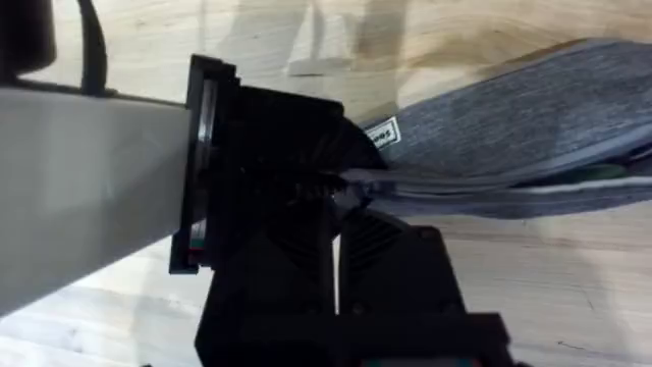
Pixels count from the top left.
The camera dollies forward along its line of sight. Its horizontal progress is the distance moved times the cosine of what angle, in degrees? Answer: 69
